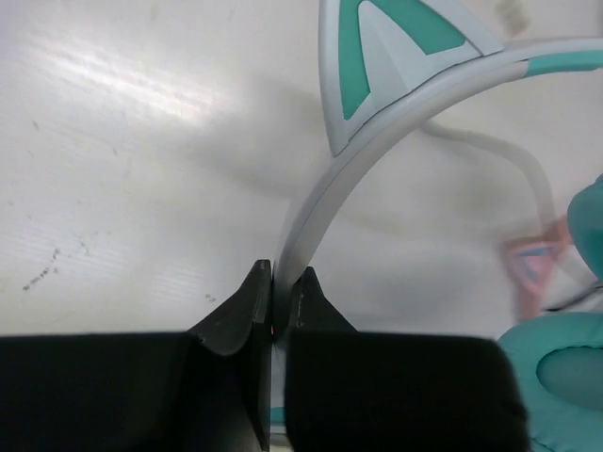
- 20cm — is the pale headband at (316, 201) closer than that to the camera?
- Yes.
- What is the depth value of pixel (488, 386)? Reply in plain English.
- It's 3.2cm away.
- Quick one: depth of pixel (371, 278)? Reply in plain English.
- I'd estimate 32.9cm.
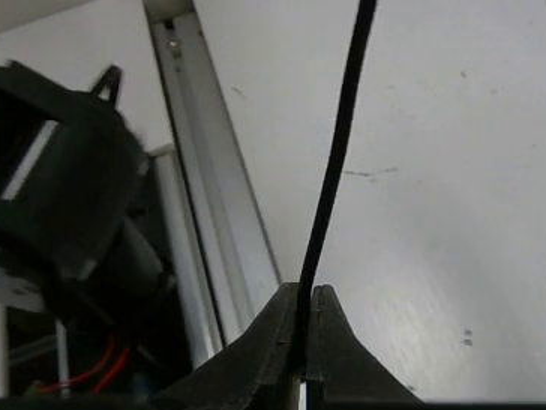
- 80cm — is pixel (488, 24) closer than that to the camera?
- Yes.
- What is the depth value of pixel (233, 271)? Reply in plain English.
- It's 36.0cm away.
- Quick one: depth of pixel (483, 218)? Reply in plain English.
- I'd estimate 32.9cm.
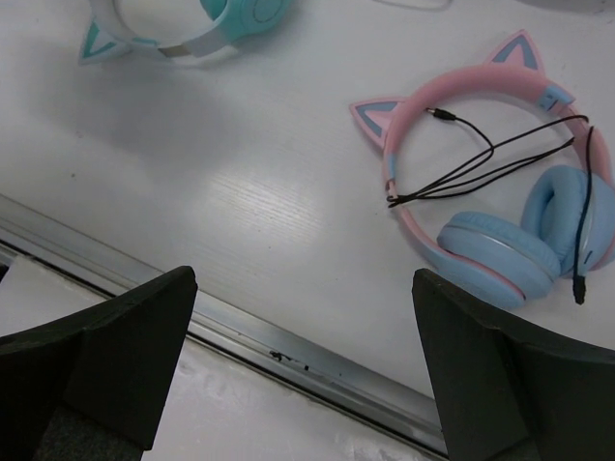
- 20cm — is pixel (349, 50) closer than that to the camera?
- No.
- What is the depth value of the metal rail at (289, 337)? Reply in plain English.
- It's 33.7cm away.
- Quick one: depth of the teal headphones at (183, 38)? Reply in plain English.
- I'd estimate 34.0cm.
